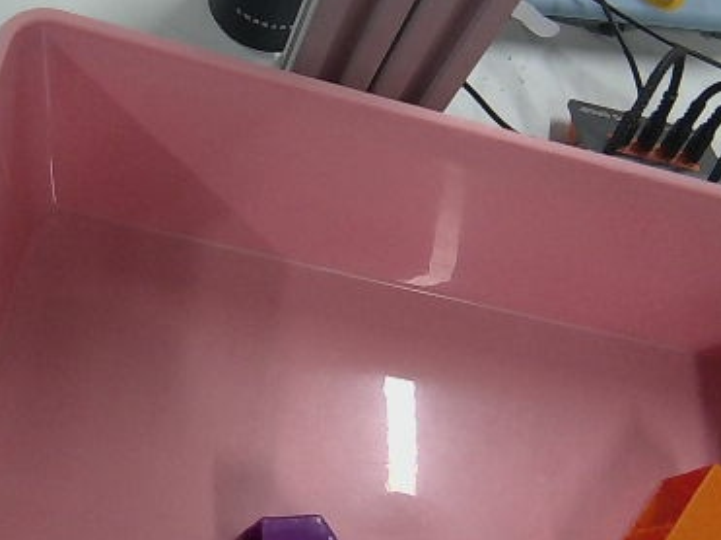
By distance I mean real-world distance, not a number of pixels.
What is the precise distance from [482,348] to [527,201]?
0.078 metres

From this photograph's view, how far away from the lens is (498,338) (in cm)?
36.6

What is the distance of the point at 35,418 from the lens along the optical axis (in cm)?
29.7

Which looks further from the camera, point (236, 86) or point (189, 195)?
point (189, 195)

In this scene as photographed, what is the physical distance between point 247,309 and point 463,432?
93mm

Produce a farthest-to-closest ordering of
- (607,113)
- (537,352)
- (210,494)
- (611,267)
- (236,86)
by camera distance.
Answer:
(607,113) → (537,352) → (611,267) → (210,494) → (236,86)

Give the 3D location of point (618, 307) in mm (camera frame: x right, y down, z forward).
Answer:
(102, 15, 366)

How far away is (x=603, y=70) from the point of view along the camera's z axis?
1.985ft

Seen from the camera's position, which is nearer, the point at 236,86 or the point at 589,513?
the point at 236,86

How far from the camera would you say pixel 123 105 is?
277 mm

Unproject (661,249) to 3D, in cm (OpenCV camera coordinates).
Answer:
(10.6, -0.7, 32.7)

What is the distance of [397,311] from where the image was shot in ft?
1.171

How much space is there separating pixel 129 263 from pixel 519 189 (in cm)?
14.3

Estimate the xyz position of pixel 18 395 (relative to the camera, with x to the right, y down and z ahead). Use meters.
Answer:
(-0.115, 0.042, 0.298)

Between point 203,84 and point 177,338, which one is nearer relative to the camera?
point 203,84

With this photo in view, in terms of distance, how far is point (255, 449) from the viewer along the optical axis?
31.7cm

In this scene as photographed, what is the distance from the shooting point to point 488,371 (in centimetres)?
35.9

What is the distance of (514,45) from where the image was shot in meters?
0.590

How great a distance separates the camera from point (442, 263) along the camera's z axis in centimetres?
34.5

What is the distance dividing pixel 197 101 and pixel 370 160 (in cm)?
5.9

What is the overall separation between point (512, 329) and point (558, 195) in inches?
3.28

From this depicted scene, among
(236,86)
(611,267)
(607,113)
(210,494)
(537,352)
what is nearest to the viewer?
(236,86)

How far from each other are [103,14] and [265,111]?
274 mm
